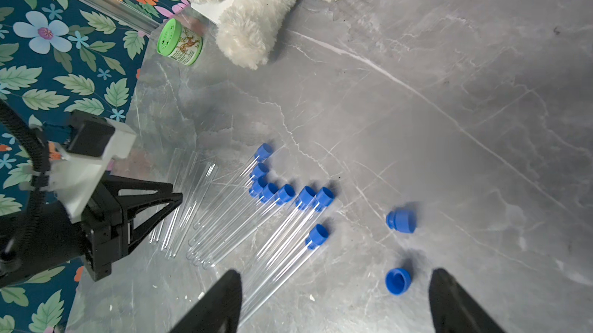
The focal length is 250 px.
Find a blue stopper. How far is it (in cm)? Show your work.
Position in the image: (402, 218)
Edges: (386, 217), (416, 223)
Apparent span = √((416 − 386)² + (223 − 217)²) = 31 px
Real span ≈ 2.3 cm
Depth = focal length × real span / apparent span = 250 × 2.3 / 31 = 18.5 cm
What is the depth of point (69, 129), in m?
0.226
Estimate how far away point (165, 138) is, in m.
0.489
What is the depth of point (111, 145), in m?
0.242
